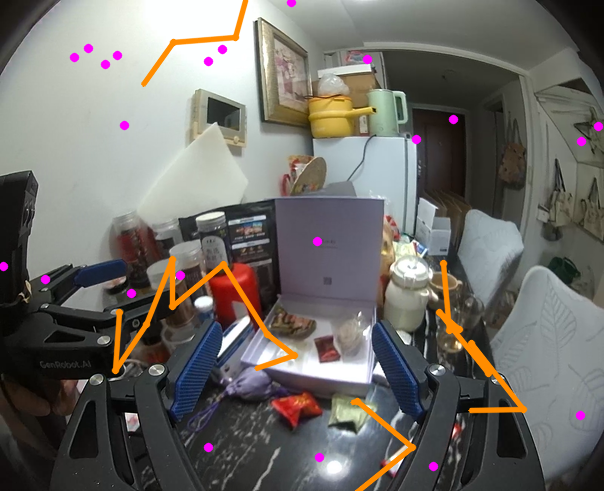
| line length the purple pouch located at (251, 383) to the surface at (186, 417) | 14.0 cm |
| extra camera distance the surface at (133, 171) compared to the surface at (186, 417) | 9.2 cm |
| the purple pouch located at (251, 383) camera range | 33.0 cm |
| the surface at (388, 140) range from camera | 90.1 cm |
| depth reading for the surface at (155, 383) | 6.3 cm |
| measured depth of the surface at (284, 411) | 29.3 cm |
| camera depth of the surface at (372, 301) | 48.3 cm |
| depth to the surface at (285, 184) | 100.4 cm |
